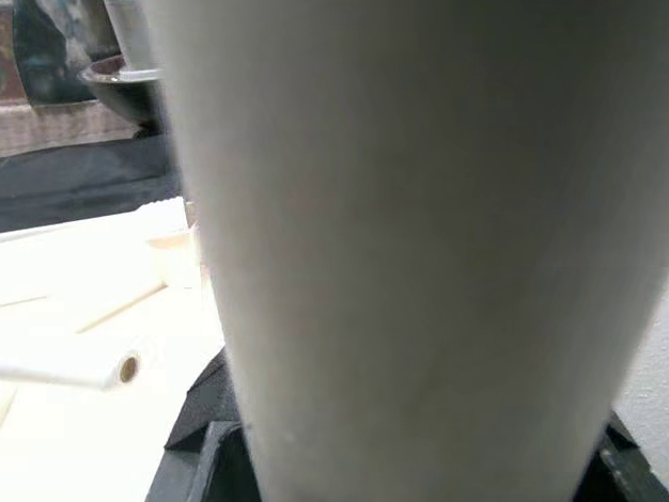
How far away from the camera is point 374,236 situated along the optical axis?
0.143 feet

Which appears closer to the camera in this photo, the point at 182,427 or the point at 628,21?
the point at 628,21

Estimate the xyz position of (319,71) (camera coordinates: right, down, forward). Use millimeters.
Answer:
(-1, -16, 38)

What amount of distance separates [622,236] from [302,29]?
38mm

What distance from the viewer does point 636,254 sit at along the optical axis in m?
0.047

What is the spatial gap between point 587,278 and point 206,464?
2.12 inches

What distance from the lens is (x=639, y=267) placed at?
0.157ft

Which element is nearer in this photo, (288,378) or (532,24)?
(532,24)

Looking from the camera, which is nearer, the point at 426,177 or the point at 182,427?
the point at 426,177

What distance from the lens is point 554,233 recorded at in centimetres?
4.3

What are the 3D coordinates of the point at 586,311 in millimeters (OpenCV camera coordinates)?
(28, 7, 48)

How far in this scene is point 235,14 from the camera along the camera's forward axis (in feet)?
0.124

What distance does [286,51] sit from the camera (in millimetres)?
38

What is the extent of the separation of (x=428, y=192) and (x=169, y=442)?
0.051 metres

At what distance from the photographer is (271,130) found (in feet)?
0.136

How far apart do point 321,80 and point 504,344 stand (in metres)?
0.034

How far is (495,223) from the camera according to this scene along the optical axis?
0.042 metres

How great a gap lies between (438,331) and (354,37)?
3.1 cm

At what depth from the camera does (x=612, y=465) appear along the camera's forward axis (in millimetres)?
62

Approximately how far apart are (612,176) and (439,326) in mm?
22

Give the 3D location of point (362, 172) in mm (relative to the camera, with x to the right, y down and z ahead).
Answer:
(3, -7, 41)
